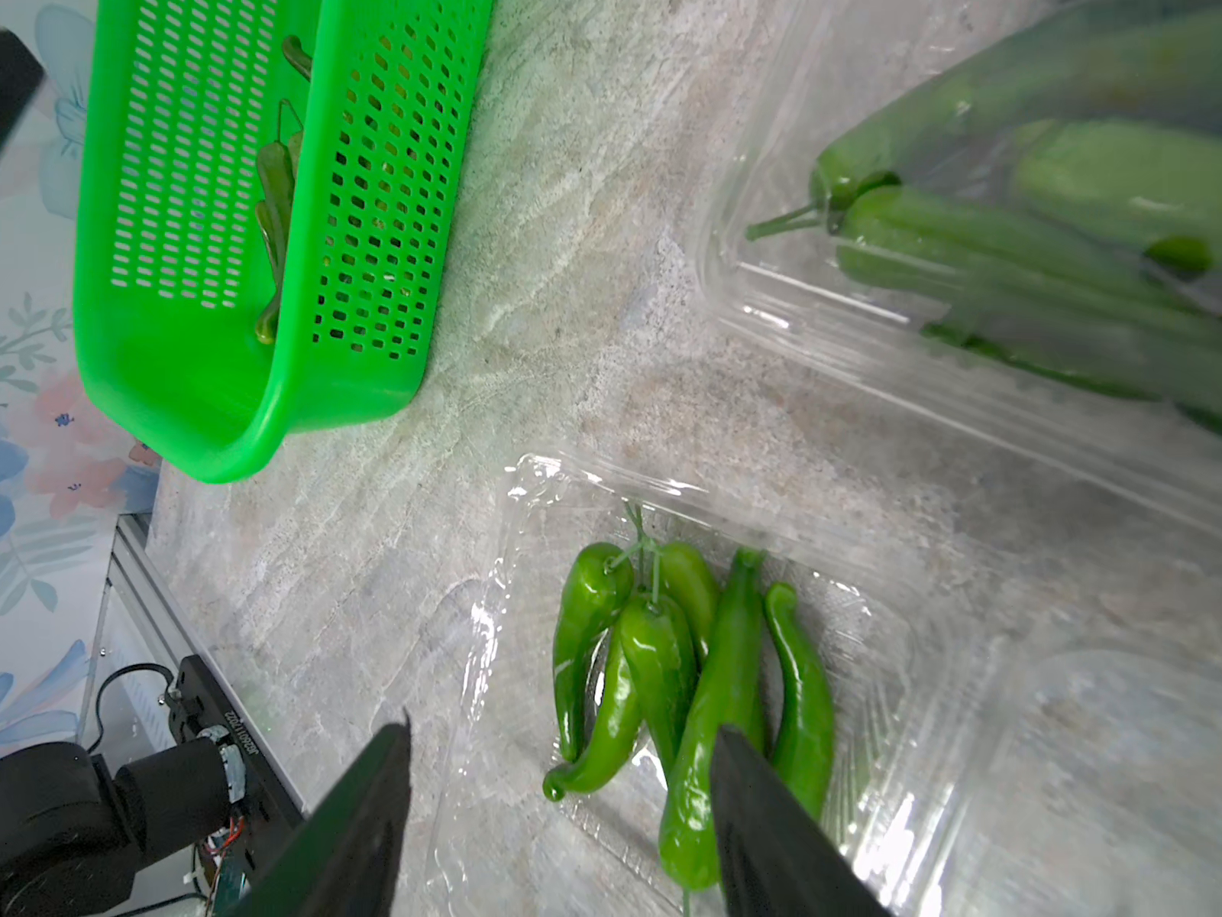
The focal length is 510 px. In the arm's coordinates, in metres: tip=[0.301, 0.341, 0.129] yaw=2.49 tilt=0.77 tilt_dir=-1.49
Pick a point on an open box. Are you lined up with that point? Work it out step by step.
Open box: at (884, 636)
Where the gripper would land if it went straight down: (716, 646)
Gap right in the image ≈ 0.045 m
Gap up in the image ≈ 0.003 m
Image right, in the arm's axes = (cos(yaw), sin(yaw)) = (cos(2.49), sin(2.49)) = (-0.795, 0.606)
Image up, in the arm's axes = (-sin(yaw), cos(yaw)) = (-0.606, -0.795)
Move = gap right × image right + gap up × image up = 0.045 × (-0.795, 0.606) + 0.003 × (-0.606, -0.795) = (-0.038, 0.025) m
Target = tip + move = (0.301, 0.341) + (-0.038, 0.025) = (0.263, 0.366) m
Distance to move = √((-0.038)² + 0.025²) = 0.045 m
Lined up (within 0.02 m)? 0.045 ≥ 0.02, so no
